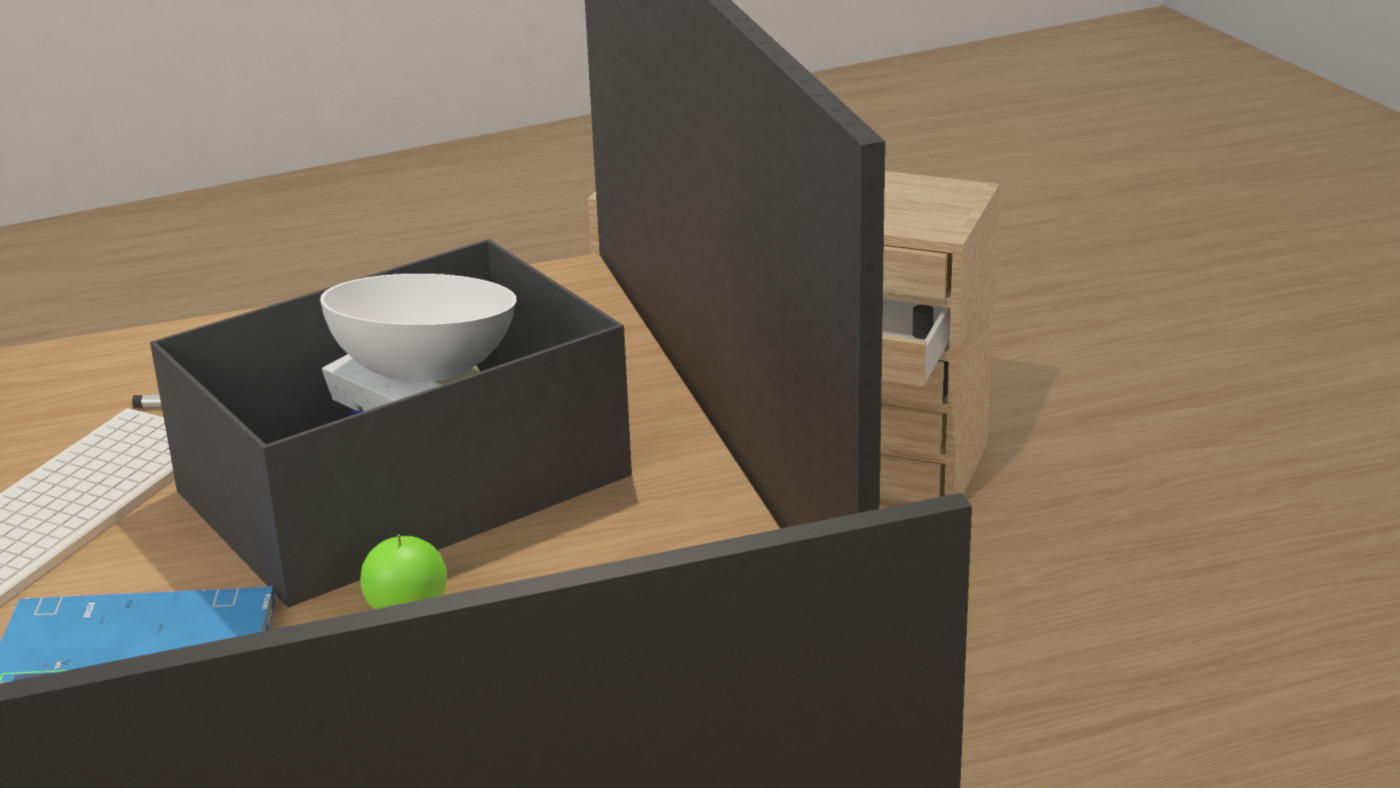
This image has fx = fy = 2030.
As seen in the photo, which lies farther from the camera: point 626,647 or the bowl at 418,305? the bowl at 418,305
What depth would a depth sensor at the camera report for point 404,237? 4.65 meters
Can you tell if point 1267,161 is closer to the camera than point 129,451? nope
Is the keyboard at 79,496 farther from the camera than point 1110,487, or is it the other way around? point 1110,487
